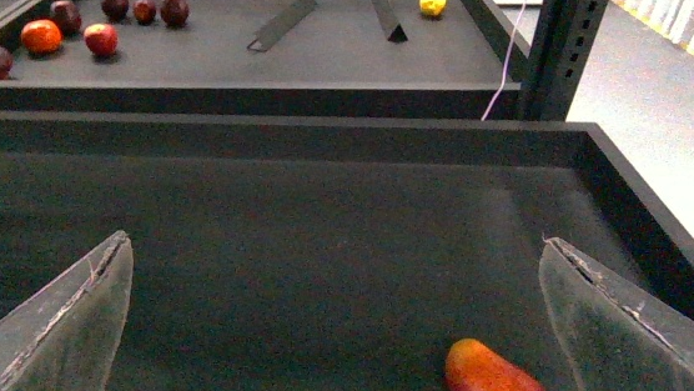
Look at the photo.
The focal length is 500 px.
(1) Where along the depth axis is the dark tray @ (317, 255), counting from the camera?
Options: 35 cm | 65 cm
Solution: 65 cm
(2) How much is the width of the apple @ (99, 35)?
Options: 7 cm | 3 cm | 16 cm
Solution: 7 cm
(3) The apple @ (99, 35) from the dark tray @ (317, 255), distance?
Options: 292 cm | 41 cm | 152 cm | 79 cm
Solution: 79 cm
